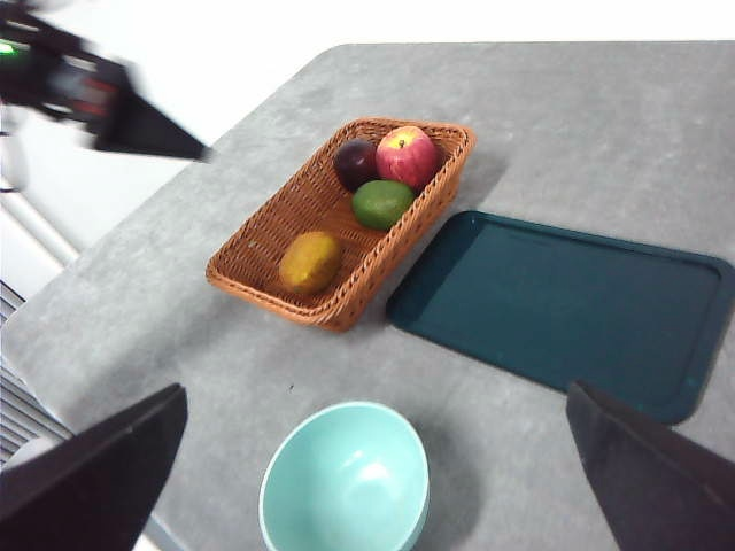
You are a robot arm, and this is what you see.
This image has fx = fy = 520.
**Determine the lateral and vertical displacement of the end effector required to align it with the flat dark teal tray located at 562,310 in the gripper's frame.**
158 mm right, 118 mm down

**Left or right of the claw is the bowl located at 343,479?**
left

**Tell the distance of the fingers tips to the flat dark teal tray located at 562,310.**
358 mm

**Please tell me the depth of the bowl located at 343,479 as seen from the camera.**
408 mm

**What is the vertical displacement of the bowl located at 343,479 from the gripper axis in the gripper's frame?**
226 mm down

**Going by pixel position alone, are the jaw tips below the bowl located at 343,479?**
no

